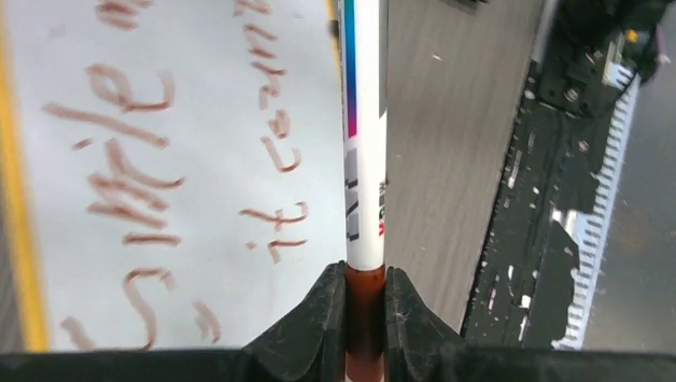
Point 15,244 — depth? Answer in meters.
The depth is 0.192 meters.
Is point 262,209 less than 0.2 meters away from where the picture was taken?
no
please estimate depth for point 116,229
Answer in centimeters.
22.6 centimeters, roughly.
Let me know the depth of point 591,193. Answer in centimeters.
Roughly 47.7 centimeters from the viewpoint.
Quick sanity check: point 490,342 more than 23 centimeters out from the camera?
yes
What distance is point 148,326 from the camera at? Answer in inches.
Its depth is about 9.0 inches.
